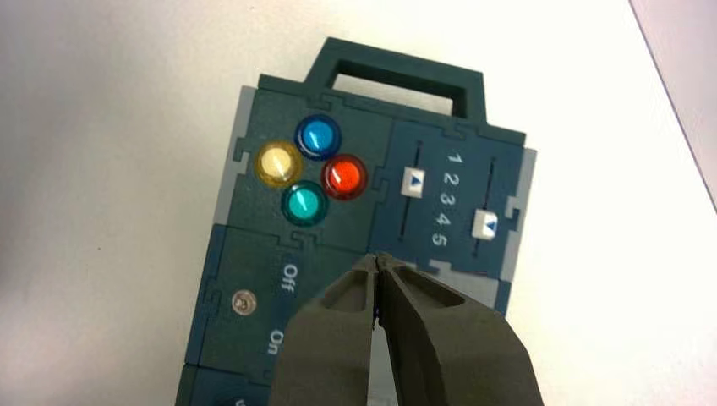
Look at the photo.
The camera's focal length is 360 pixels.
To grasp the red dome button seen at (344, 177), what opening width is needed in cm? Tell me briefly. It measures about 3.1 centimetres.
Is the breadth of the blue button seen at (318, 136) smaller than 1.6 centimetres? no
